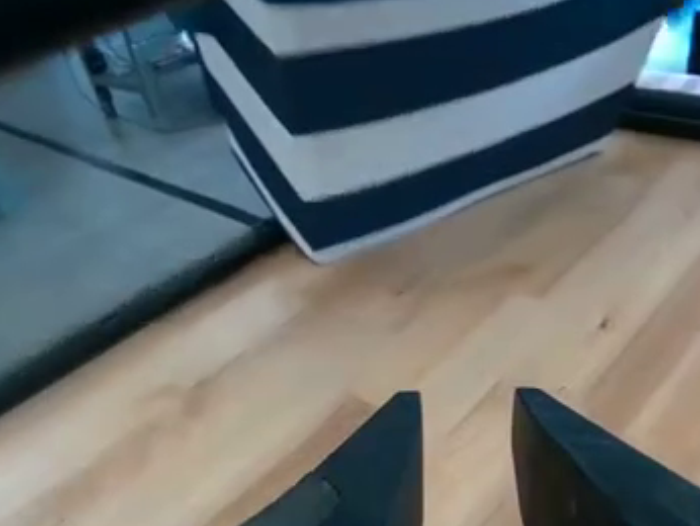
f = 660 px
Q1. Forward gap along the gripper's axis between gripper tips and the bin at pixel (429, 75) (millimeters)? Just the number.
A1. 347

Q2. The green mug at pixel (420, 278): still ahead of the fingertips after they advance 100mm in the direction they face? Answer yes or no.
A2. Not in frame.

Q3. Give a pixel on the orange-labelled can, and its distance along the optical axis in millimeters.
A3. Not in this picture.

